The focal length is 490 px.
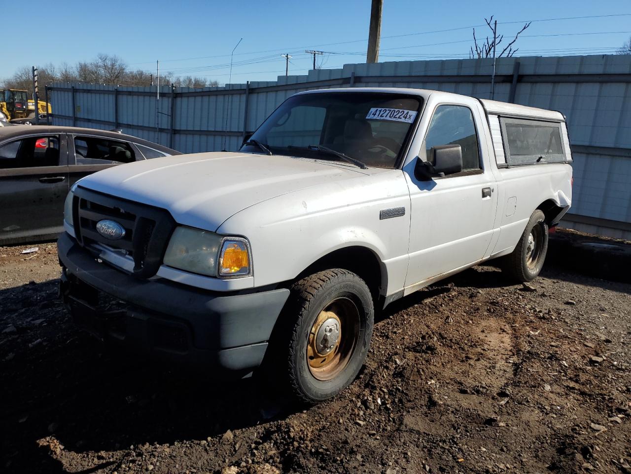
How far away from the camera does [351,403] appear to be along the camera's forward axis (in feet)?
10.2

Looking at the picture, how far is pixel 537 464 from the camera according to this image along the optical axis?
2.56m

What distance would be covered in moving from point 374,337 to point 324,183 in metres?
1.66

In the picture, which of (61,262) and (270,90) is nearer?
(61,262)

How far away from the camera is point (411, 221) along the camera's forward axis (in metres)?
3.46

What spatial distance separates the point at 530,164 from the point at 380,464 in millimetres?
3815

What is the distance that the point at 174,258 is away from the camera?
8.21 feet

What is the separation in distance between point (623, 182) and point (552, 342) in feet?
19.3

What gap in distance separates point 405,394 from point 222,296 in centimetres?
152

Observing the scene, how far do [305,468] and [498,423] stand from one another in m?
1.23

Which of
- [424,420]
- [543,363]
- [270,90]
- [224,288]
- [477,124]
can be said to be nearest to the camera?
[224,288]

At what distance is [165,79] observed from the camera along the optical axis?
37.9 m

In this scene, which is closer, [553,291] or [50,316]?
[50,316]

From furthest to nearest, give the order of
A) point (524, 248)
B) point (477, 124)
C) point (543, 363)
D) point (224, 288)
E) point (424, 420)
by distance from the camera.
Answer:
1. point (524, 248)
2. point (477, 124)
3. point (543, 363)
4. point (424, 420)
5. point (224, 288)

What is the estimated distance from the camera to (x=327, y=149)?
3.71 m

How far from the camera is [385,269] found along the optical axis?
3.35 meters

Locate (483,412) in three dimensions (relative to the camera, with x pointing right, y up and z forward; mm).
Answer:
(1052, -1095, 3045)

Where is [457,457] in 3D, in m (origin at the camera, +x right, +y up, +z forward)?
(0.76, -1.17, 2.58)

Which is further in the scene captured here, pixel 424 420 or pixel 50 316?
pixel 50 316

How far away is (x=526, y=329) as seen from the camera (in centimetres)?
443

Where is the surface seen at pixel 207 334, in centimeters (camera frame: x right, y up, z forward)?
(-53, -48, 238)

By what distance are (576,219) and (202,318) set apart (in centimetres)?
872

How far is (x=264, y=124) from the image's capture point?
446 cm
